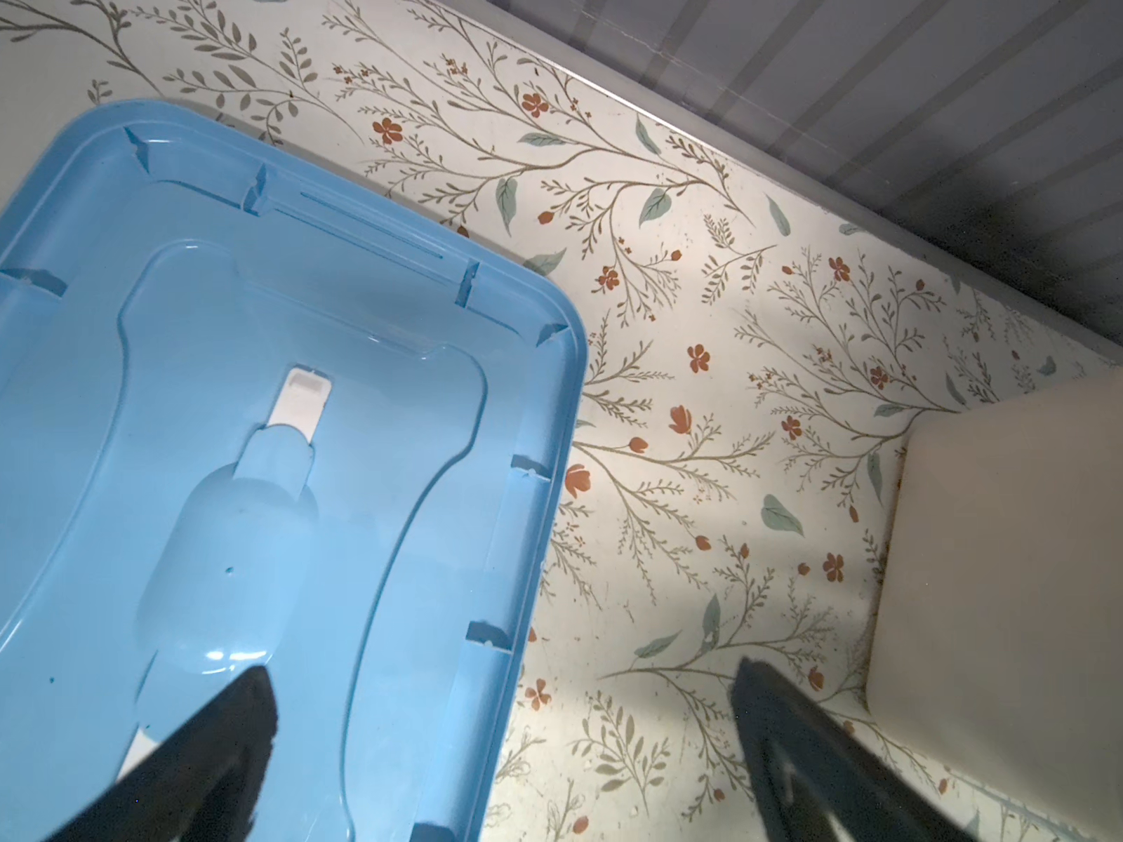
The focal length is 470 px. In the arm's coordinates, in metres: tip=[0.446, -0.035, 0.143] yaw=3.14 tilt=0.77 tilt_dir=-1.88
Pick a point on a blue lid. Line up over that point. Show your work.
Blue lid: at (95, 542)
Where the gripper would land: (423, 618)
Error right in the image ≈ -0.125 m
Error up in the image ≈ 0.031 m
Image right, in the arm's axes = (cos(yaw), sin(yaw)) = (cos(3.14), sin(3.14)) = (-1.000, 0.002)
Image up, in the arm's axes = (-sin(yaw), cos(yaw)) = (-0.002, -1.000)
Move = error right * image right + error up * image up = -0.125 * (-1.000, 0.002) + 0.031 * (-0.002, -1.000) = (0.125, -0.031) m
New position = tip + move = (0.446, -0.035) + (0.125, -0.031) = (0.571, -0.066) m
Distance to move = sqrt(0.125^2 + (-0.031)^2) = 0.129 m
Lined up already (within 0.02 m)? 0.129 >= 0.02, so no
